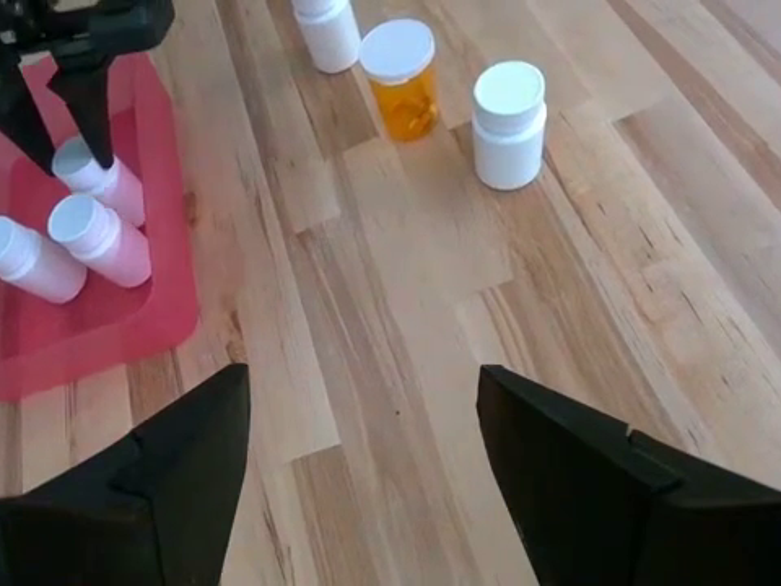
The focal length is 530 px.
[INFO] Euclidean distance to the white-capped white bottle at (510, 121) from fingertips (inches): 8.5
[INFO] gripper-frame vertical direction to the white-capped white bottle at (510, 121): up
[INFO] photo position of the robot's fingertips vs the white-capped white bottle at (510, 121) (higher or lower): lower
